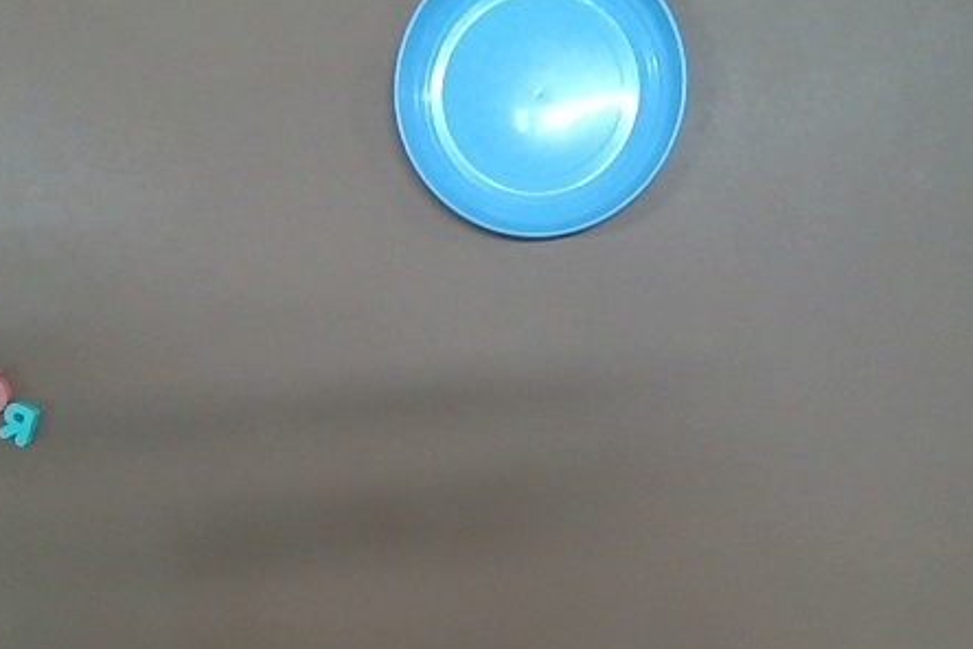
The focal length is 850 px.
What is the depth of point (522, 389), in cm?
63.4
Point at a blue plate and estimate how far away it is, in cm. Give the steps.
Location: (542, 62)
Edges: (413, 22), (670, 150)
Size in pixels = √((670 − 413)² + (150 − 22)²) = 287 px
Real size ≈ 19.5 cm
Distance from the camera = focal length × real size ÷ size in pixels = 850 × 19.5 ÷ 287 = 57.8 cm
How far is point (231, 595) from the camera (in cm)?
69.9
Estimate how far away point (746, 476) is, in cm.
62.4
